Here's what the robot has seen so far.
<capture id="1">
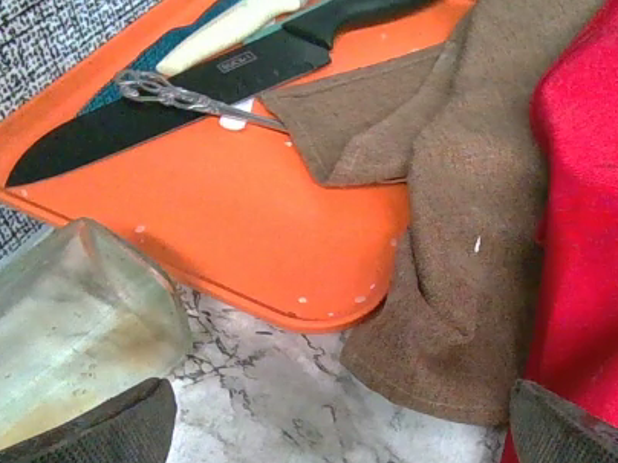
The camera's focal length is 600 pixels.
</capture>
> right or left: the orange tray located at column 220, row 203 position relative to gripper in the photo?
left
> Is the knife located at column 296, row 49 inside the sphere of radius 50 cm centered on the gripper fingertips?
Yes
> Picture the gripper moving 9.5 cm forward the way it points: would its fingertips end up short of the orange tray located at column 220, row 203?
Yes
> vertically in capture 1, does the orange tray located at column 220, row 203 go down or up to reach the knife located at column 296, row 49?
up
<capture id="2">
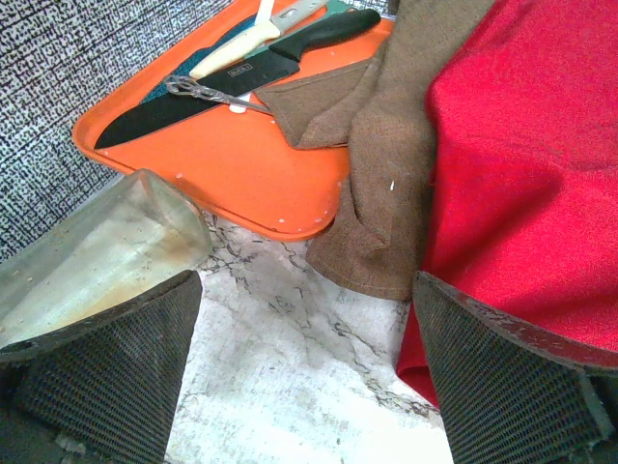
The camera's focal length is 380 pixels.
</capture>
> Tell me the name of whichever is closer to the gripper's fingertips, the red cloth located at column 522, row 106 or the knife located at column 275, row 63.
red cloth
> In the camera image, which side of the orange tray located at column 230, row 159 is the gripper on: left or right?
right
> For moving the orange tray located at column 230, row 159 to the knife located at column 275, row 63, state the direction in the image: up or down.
up
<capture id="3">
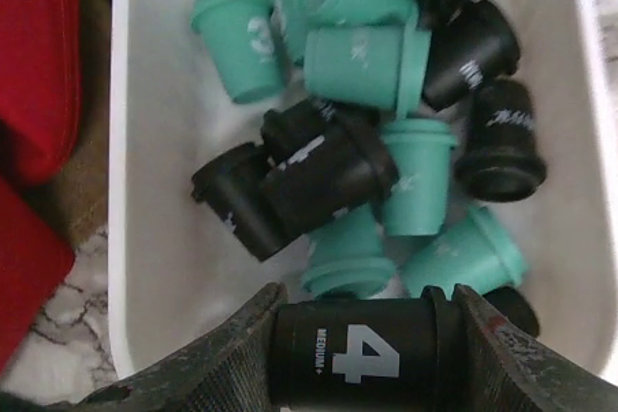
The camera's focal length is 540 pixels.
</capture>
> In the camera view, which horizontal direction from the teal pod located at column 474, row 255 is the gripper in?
left
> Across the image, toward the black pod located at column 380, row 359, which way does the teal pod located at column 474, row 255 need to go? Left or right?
left
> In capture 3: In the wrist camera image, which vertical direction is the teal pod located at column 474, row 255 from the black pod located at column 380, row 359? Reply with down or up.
up
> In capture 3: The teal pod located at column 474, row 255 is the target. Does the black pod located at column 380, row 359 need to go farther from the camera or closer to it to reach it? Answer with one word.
farther
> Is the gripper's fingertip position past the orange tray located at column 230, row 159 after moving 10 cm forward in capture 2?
No
